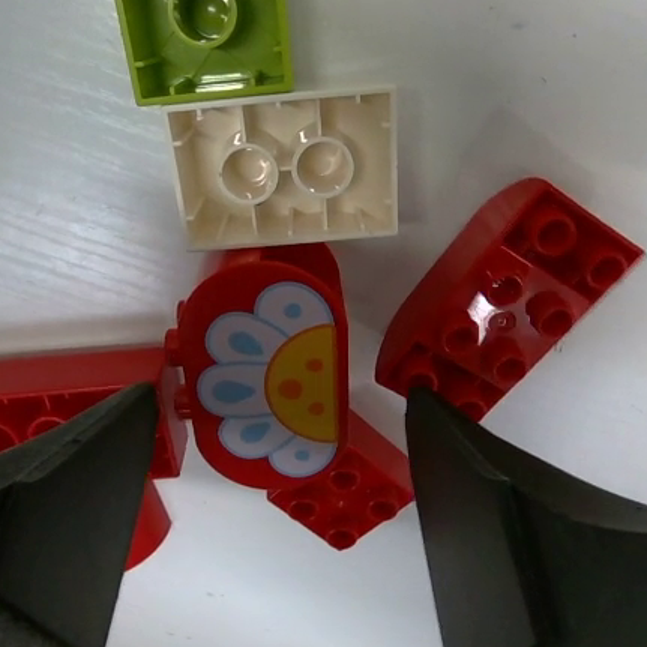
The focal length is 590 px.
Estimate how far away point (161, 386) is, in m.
0.150
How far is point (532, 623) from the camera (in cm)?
6.7
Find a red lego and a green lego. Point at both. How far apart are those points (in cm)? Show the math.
Red lego: pixel (533, 260), depth ≈ 13.7 cm
Green lego: pixel (203, 30), depth ≈ 11.6 cm
Offset in the image plane ≈ 8.5 cm
Depth offset = 13.7 − 11.6 = 2.1 cm
Distance = √(offset in the image plane² + depth offset²) = √(8.5² + 2.1²) = 8.8 cm
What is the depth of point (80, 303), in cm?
16.1
